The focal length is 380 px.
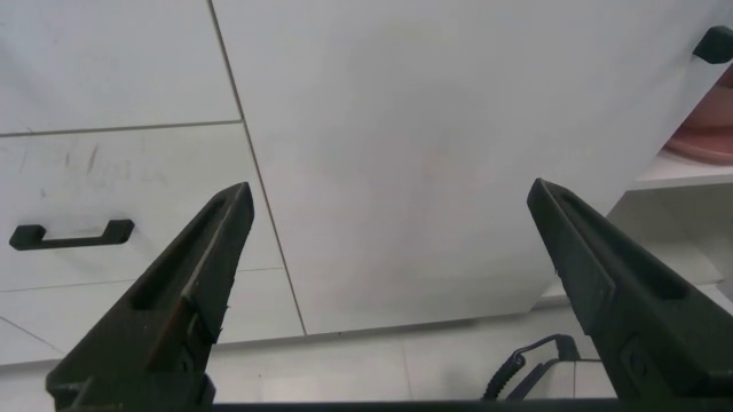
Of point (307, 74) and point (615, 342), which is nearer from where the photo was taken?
point (615, 342)

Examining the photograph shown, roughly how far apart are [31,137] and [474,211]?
404 millimetres

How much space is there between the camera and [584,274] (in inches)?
3.85

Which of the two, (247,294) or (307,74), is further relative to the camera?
(247,294)

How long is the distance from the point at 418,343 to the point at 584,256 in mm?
684

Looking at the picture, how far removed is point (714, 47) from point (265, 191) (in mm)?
376

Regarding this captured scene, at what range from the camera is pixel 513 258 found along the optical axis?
0.527m

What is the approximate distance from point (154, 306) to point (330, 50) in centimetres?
22.0

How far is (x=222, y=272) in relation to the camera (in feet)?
0.335

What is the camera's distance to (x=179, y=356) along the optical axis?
0.252 feet

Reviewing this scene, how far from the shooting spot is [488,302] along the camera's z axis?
0.643 meters

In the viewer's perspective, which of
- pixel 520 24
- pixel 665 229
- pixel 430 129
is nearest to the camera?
pixel 520 24

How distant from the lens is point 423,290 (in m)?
0.567

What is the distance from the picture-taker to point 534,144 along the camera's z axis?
0.354 metres

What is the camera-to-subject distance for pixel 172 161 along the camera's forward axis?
12.53 inches

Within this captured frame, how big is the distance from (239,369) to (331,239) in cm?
41.7

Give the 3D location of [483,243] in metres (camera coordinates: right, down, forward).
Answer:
(0.152, 0.041, 0.483)

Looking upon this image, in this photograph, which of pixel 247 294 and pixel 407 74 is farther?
pixel 247 294

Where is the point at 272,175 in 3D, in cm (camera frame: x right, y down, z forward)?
(-8.2, -3.2, 34.2)

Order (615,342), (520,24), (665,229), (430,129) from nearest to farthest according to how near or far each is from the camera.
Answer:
(615,342) < (520,24) < (430,129) < (665,229)

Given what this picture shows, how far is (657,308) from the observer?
0.249ft

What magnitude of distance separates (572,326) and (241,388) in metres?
0.653

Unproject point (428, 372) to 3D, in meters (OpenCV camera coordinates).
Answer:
(0.120, 0.298, 0.702)
